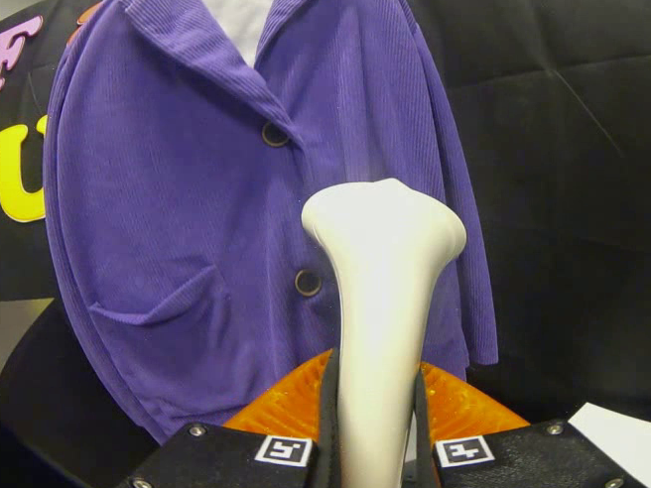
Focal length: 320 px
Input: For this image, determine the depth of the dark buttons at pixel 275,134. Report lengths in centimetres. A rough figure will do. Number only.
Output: 22
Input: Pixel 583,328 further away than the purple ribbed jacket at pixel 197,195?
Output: yes
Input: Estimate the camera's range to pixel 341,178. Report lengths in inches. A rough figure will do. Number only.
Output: 9
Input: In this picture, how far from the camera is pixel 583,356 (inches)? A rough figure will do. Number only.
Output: 19
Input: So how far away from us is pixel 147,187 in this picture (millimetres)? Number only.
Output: 216
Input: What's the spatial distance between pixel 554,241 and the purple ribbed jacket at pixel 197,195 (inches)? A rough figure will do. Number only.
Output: 24
